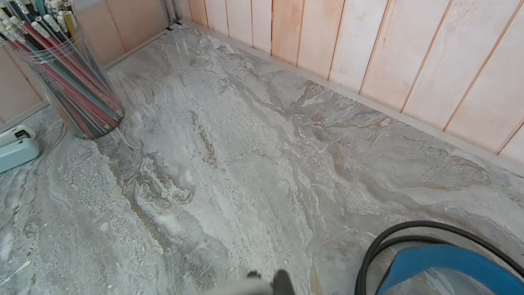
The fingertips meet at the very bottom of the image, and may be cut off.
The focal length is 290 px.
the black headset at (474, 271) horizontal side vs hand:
right
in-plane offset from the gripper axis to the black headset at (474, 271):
21.8 cm to the right, 17.3 cm down
